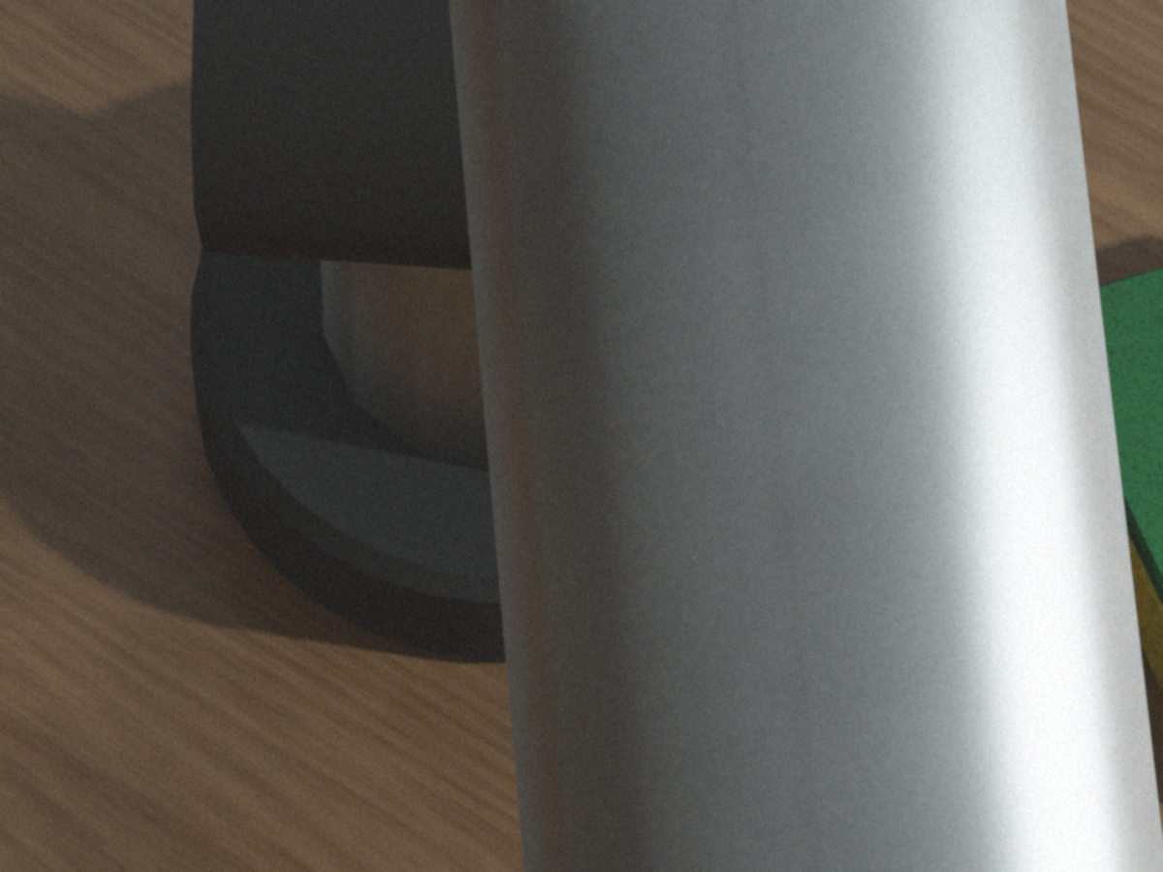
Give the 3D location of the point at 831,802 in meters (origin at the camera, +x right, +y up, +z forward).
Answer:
(0.029, -0.042, 0.449)

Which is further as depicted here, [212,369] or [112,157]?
[112,157]

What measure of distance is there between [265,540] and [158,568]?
2.6cm

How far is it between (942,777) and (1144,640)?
388mm

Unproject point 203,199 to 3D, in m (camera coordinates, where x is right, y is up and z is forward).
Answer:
(-0.068, 0.043, 0.702)

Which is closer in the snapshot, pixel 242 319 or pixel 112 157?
pixel 242 319

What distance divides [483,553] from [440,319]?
62 mm

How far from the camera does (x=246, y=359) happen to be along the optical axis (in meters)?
0.82

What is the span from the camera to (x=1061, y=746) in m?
0.46

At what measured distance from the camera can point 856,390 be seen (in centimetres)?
45.9

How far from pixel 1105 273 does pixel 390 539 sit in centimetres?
18.6

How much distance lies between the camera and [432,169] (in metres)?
0.69

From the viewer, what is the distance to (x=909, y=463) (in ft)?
1.50

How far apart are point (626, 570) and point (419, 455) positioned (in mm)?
351

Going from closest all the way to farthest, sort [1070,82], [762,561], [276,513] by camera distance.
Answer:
[762,561] < [1070,82] < [276,513]

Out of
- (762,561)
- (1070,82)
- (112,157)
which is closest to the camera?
(762,561)

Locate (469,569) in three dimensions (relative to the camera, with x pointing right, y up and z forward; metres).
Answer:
(-0.023, -0.027, 0.799)

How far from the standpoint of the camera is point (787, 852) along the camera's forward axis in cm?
45.0

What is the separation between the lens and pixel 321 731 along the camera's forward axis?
81.9cm

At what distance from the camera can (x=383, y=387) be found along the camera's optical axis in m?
0.80

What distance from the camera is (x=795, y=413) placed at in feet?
1.50

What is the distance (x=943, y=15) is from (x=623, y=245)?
0.05 metres
